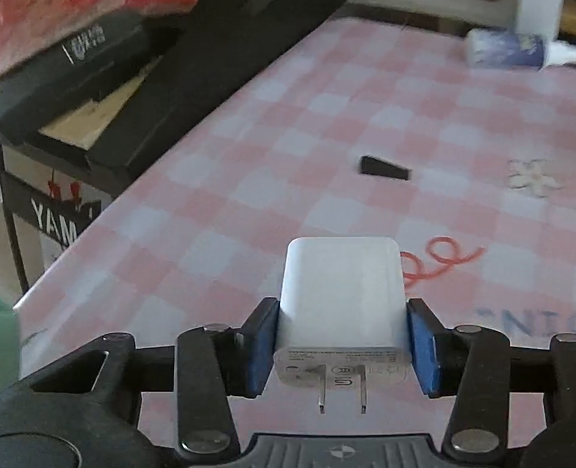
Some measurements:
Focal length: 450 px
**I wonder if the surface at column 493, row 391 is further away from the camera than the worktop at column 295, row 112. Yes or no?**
no

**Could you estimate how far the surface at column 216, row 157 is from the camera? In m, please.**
~0.315 m

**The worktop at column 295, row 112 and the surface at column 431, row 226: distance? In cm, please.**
~14.8 cm

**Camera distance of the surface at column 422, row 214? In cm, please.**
~25.7 cm

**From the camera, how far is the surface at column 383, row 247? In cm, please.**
~14.0 cm

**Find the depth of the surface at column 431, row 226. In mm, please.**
~250 mm

